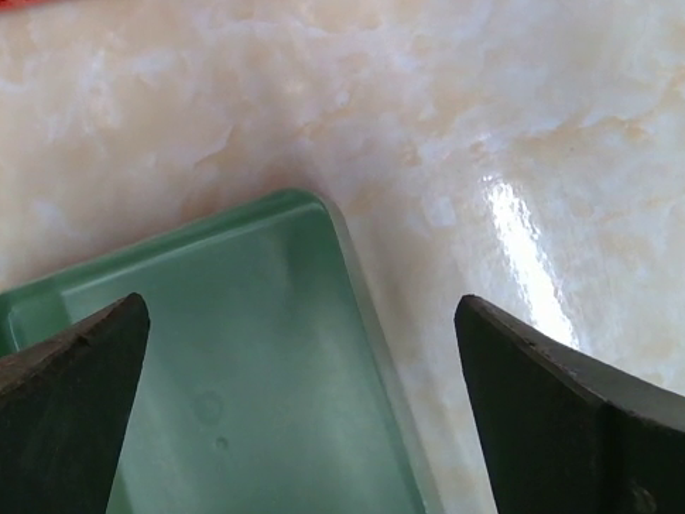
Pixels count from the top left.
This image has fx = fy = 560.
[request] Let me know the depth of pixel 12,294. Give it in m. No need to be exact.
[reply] It's 0.25 meters away.
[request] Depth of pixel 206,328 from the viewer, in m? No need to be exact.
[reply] Estimated at 0.26 meters.
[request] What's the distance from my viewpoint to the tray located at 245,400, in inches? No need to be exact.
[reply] 10 inches or so.
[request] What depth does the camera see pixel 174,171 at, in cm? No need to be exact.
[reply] The depth is 26 centimeters.
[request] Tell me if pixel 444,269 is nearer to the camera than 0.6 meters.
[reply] yes
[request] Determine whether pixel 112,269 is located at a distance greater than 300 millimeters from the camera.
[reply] no
